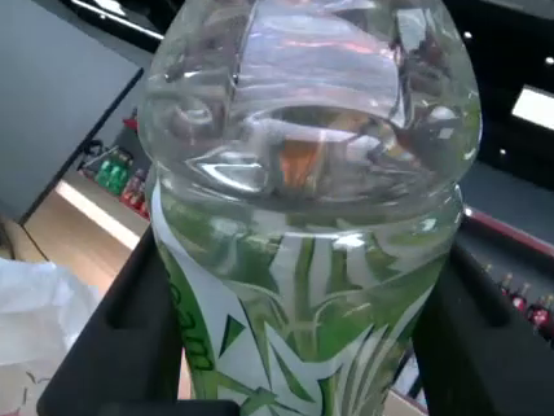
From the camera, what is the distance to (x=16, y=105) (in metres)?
0.620

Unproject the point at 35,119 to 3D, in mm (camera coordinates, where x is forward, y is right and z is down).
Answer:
(616, -358, -131)

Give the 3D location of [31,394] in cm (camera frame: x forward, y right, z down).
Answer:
(36.2, -21.8, 16.6)

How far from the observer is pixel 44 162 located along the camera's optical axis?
0.594m

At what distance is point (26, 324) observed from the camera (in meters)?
0.347

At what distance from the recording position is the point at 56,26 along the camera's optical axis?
2.103 feet

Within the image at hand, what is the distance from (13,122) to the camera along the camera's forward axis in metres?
0.612

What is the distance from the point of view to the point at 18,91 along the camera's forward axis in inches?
24.66

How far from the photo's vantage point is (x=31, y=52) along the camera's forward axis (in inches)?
25.01

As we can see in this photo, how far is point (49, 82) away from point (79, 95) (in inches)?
2.06

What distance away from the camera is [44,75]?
24.94 inches

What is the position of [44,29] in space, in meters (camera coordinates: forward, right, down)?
(0.639, -0.357, -0.274)

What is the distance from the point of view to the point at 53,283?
34.5cm
